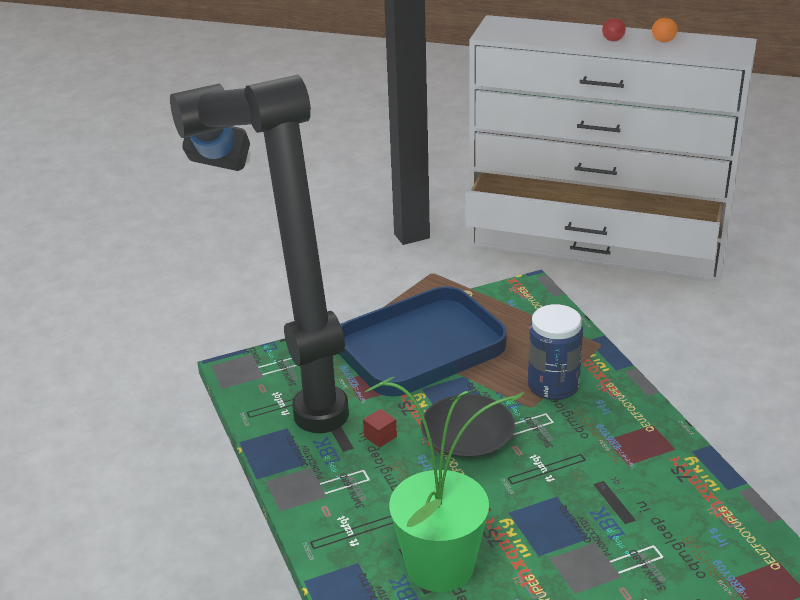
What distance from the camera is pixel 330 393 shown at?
1831mm

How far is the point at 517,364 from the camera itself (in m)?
1.972

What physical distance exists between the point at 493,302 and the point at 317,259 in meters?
0.492

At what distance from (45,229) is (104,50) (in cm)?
149.1

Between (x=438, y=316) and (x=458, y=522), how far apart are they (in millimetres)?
622

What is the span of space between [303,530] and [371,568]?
0.402 feet

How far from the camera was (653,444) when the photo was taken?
5.908 feet

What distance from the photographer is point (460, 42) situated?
5043 mm

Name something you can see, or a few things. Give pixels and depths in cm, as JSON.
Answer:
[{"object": "jar", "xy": [555, 352], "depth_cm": 183.1}, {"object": "cube", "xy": [380, 428], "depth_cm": 179.7}]

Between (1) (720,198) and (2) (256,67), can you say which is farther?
(2) (256,67)

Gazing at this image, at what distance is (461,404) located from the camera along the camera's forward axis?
186.4 centimetres

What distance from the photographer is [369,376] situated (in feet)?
6.308

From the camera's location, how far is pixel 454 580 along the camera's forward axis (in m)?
1.563

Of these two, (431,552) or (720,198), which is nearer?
(431,552)

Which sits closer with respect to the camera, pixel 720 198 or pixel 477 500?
pixel 477 500

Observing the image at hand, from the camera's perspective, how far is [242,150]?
1.884 meters

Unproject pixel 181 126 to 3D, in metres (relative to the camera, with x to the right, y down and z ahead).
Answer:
(-0.316, -0.251, 1.719)

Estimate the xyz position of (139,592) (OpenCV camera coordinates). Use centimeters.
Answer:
(-57.3, 64.3, 261.3)
